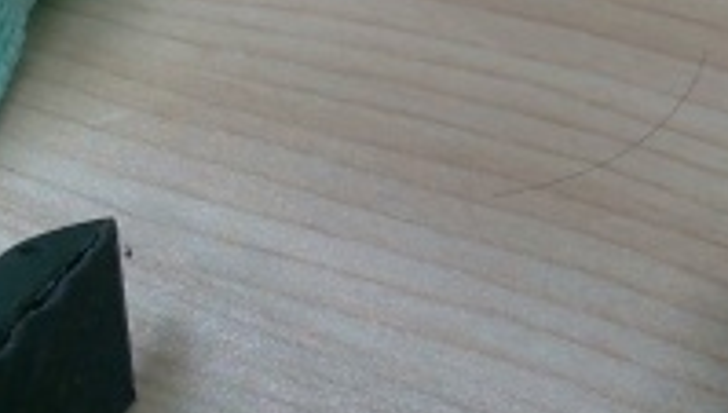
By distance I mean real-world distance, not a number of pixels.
* **point (104, 20) distance from point (459, 45):** 57 millimetres
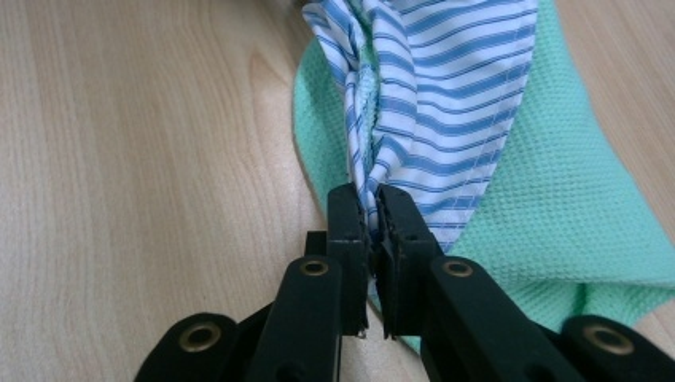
* **point (623, 260) distance from point (351, 204):** 102 millimetres
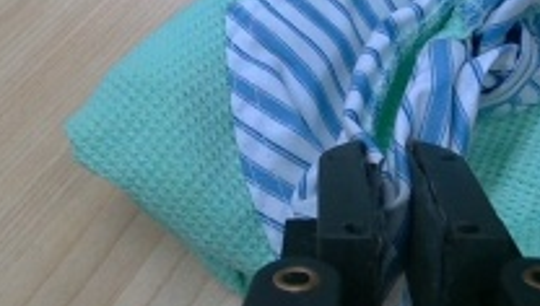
* **point (268, 281) distance from point (120, 185):** 78 millimetres
